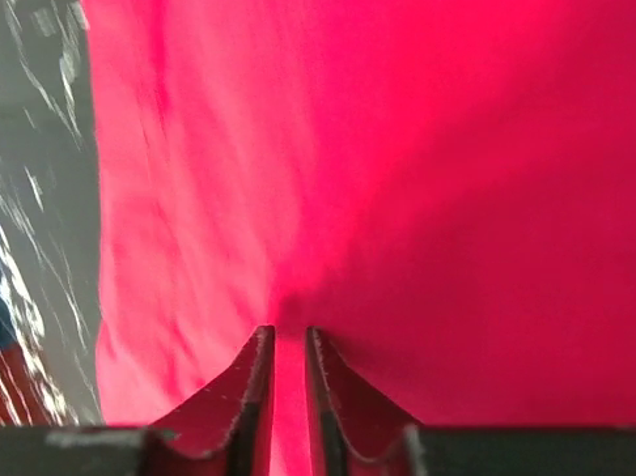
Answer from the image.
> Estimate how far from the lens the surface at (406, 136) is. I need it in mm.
~118mm.
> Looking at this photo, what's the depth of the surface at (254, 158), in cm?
~14.8cm.
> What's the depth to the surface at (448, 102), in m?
~0.110m.
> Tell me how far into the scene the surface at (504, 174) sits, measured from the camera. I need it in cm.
~10.8cm.
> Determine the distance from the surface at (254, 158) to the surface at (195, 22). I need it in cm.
~4.1cm.
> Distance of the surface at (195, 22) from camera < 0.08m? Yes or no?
No.
